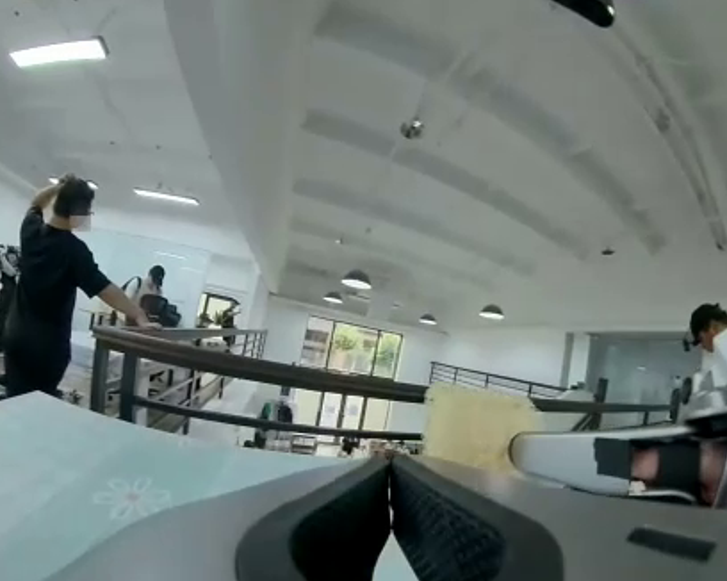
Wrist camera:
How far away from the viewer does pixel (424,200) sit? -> approx. 4.225 m
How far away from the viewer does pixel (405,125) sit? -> approx. 1.984 m
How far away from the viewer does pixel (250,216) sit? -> approx. 2.673 m
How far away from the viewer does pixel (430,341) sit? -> approx. 7.034 m
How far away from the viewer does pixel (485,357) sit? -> approx. 5.929 m
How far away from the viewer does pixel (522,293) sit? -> approx. 5.534 m
